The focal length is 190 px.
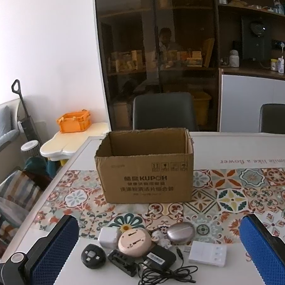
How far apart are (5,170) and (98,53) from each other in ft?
4.979

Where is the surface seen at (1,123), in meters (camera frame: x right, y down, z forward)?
(-1.651, -0.262, 1.818)

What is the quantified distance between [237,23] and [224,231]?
5.347 ft

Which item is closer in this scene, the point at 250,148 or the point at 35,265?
the point at 35,265

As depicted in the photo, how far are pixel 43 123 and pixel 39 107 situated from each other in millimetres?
194

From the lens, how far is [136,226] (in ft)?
1.419

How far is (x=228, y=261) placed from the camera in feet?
1.012

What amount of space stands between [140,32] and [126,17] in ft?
0.533

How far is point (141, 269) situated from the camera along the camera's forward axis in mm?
326

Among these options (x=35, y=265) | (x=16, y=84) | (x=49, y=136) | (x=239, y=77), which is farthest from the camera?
(x=49, y=136)

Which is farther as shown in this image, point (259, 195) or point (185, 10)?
point (185, 10)

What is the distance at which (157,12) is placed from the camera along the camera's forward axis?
1148 mm

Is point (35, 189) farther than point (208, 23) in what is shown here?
No

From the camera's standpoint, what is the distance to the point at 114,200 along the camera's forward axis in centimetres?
49.8

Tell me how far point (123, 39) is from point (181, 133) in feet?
3.509

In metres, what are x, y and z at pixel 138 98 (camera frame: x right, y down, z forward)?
(-0.025, -0.270, 1.170)

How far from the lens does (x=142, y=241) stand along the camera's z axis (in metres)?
0.352

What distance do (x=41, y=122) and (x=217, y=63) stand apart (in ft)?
6.218

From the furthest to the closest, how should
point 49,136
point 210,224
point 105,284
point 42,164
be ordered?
point 49,136 → point 42,164 → point 210,224 → point 105,284

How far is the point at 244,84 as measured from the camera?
1115 millimetres

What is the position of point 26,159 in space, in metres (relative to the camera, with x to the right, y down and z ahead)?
(-1.079, 0.130, 1.557)

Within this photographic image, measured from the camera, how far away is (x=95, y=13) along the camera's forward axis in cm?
115.2

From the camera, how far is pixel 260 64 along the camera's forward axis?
1.321m
